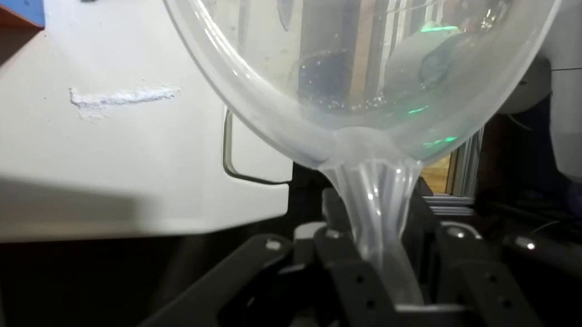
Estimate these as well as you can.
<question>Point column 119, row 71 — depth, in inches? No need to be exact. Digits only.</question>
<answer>20</answer>
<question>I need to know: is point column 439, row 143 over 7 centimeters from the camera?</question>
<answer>yes</answer>
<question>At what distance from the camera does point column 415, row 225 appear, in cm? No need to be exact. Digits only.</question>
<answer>15</answer>
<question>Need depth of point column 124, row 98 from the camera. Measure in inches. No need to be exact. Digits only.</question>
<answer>20</answer>
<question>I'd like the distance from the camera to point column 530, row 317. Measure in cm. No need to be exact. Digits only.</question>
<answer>8</answer>
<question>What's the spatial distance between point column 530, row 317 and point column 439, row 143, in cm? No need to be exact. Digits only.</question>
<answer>9</answer>
